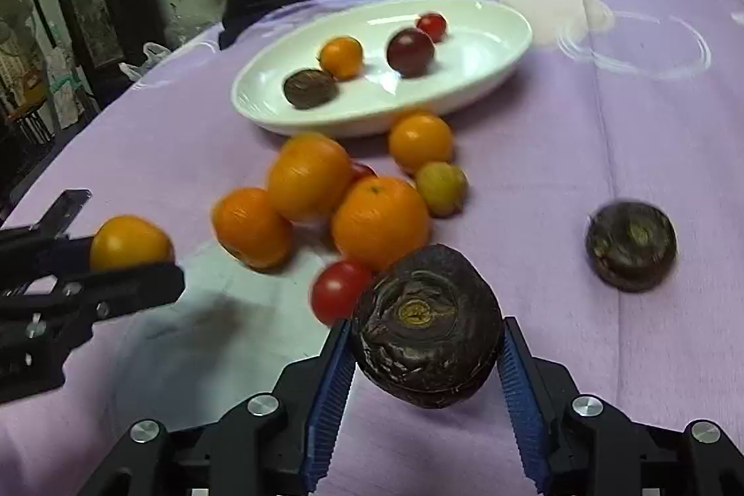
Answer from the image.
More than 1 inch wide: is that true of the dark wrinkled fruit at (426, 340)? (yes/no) yes
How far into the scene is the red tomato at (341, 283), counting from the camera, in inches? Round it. 7 inches
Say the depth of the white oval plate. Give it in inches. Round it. 13 inches
